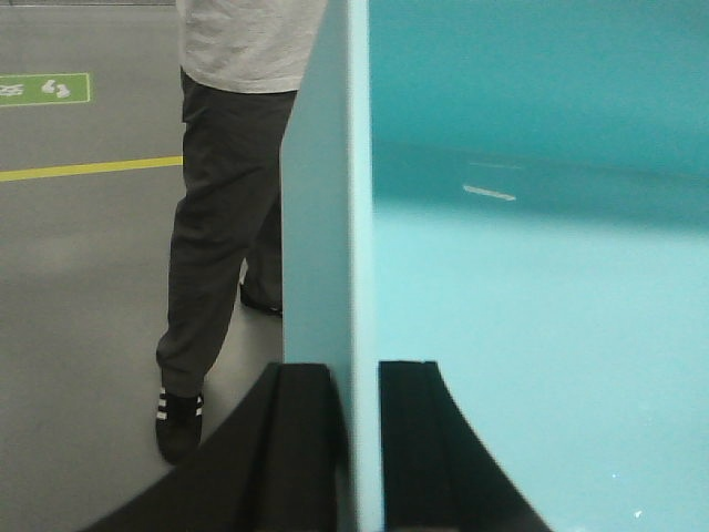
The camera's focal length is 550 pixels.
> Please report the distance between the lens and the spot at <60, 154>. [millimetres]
2131 mm
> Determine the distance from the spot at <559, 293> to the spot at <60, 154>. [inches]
89.0 in
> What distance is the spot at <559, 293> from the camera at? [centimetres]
23.8 cm
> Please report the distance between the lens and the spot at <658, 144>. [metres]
0.247 m
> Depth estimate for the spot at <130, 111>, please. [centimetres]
255.1 cm
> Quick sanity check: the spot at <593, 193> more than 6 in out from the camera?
yes
